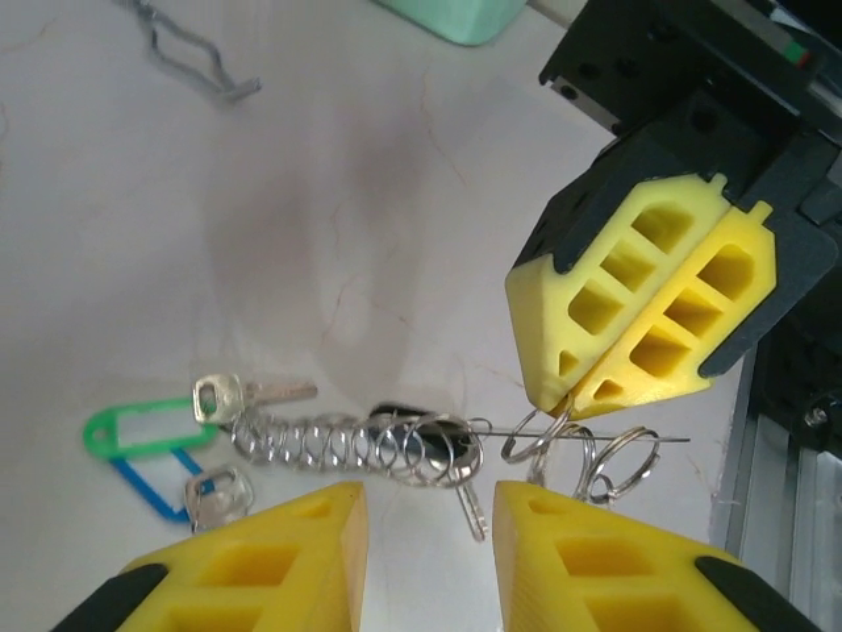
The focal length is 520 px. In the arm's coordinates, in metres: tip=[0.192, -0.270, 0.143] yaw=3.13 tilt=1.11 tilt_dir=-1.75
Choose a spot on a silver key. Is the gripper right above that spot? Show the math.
Silver key: at (220, 395)
Going straight down, the gripper lands at: (322, 604)
Offset right in the picture ≈ -0.054 m
Offset up in the picture ≈ 0.078 m
Picture right, in the arm's axes = (cos(yaw), sin(yaw)) = (cos(3.13), sin(3.13)) = (-1.000, 0.012)
Picture up, in the arm's axes = (-sin(yaw), cos(yaw)) = (-0.012, -1.000)
Move = offset right * picture right + offset up * picture up = -0.054 * (-1.000, 0.012) + 0.078 * (-0.012, -1.000) = (0.053, -0.079) m
Target = tip + move = (0.192, -0.270) + (0.053, -0.079) = (0.245, -0.349) m
Distance to move = sqrt(0.053^2 + (-0.079)^2) = 0.095 m
Lined up (within 0.02 m)? 0.095 >= 0.02, so no
